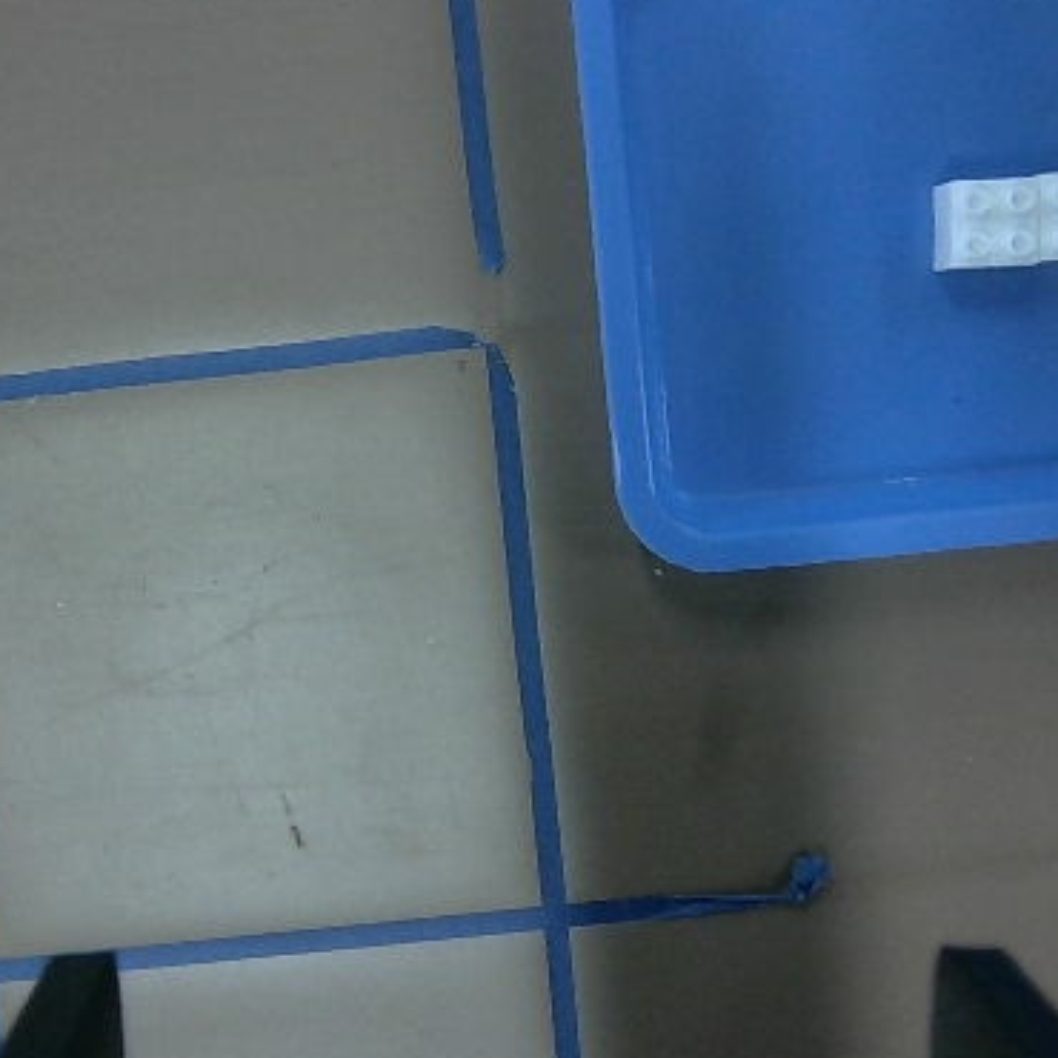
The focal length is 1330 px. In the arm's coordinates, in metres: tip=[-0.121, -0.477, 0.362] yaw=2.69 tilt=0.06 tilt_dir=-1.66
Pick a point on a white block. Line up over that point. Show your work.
White block: pixel (990, 224)
Spot straight below the gripper: (488, 575)
Error right in the picture ~ 0.189 m
Error up in the picture ~ 0.129 m
Picture right, in the arm's axes = (cos(yaw), sin(yaw)) = (cos(2.69), sin(2.69)) = (-0.900, 0.436)
Picture up, in the arm's axes = (-sin(yaw), cos(yaw)) = (-0.436, -0.900)
Move = error right * picture right + error up * picture up = 0.189 * (-0.900, 0.436) + 0.129 * (-0.436, -0.900) = (-0.226, -0.034) m
Goal = tip + move = (-0.121, -0.477) + (-0.226, -0.034) = (-0.347, -0.511) m
Distance to move = sqrt((-0.226)**2 + (-0.034)**2) = 0.229 m
Lined up before the move (within 0.02 m)? 0.229 >= 0.02, so no
